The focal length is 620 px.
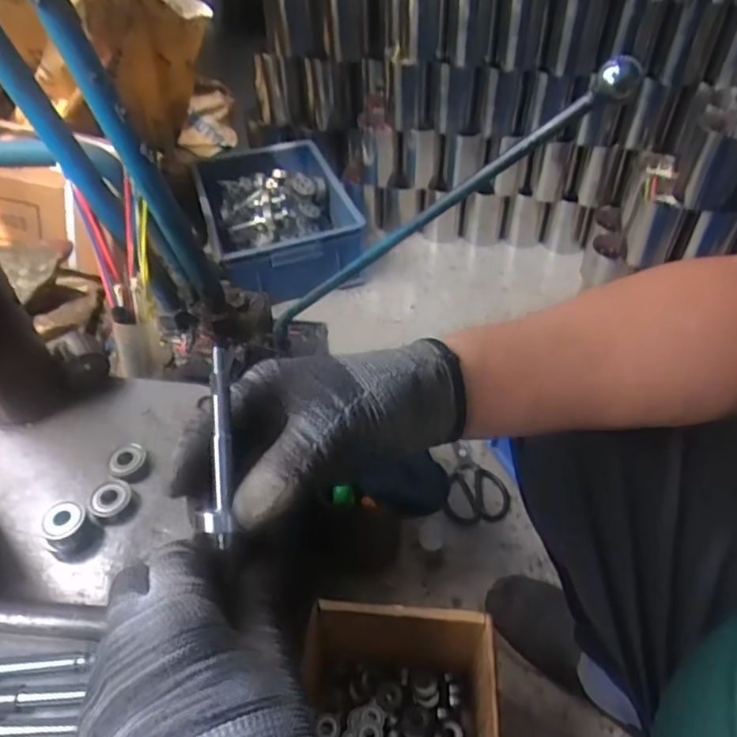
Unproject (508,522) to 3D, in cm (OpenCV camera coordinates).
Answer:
(21.2, 23.2, 93.3)

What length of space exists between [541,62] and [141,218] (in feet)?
2.833

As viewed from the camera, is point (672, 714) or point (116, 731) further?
point (672, 714)

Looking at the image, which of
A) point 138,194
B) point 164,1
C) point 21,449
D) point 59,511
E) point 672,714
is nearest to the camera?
point 672,714

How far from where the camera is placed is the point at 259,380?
336mm

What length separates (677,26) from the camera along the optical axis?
1083mm

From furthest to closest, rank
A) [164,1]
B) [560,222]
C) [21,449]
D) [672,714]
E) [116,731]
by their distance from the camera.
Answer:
[560,222] → [164,1] → [21,449] → [672,714] → [116,731]

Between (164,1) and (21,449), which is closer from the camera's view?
(21,449)

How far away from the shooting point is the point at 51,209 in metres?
0.943

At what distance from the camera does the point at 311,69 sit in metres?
1.405

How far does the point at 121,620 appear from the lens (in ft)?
0.862

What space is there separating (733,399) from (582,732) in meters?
0.526

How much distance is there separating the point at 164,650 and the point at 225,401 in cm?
11.8

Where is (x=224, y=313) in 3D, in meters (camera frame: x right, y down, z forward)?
(-0.157, -0.060, 0.678)

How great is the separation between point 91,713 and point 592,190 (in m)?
1.292

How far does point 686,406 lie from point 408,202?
42.22 inches

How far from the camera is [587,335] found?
0.392 m

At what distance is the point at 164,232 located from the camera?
23.46 inches

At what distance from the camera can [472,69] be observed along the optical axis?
47.81 inches

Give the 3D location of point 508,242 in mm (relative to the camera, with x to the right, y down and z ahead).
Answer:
(324, -293, 1436)

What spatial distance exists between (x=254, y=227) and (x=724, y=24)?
3.080 feet

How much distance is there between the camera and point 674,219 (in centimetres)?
105.4
